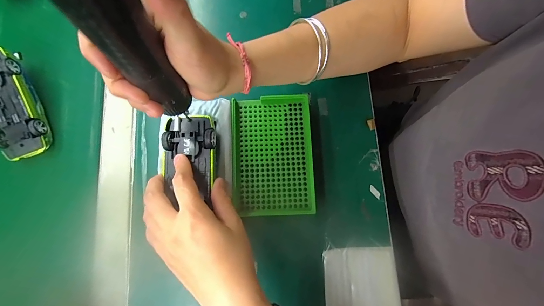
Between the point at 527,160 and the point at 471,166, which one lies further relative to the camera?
the point at 471,166

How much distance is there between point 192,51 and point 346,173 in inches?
8.84

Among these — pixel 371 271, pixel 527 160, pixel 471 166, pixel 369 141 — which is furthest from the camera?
pixel 369 141

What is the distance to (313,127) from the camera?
1.076 ft

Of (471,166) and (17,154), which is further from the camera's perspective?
(17,154)

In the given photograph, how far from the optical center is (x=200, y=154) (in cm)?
27.4

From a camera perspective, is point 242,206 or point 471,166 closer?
point 471,166

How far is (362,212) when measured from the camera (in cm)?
30.6

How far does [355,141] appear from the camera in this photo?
0.325m

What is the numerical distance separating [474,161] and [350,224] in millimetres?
144

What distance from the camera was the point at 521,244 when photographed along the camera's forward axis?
176 mm

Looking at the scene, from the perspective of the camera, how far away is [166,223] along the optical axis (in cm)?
22.3

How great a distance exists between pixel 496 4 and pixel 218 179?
0.278m

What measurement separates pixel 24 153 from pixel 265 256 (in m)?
0.318

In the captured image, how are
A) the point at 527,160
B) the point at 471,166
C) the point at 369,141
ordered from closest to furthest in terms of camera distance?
the point at 527,160 < the point at 471,166 < the point at 369,141

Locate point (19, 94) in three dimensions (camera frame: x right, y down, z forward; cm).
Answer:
(-30.1, -7.0, 31.3)

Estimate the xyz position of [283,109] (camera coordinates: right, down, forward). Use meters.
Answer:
(0.014, -0.053, 0.320)

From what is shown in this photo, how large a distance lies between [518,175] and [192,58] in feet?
0.769

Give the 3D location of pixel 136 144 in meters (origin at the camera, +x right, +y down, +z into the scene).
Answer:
(-0.167, -0.011, 0.323)

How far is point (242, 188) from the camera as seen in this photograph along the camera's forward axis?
0.994ft

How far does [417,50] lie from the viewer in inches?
11.75

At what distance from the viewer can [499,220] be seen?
18.8cm

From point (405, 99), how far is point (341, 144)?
28.9 centimetres
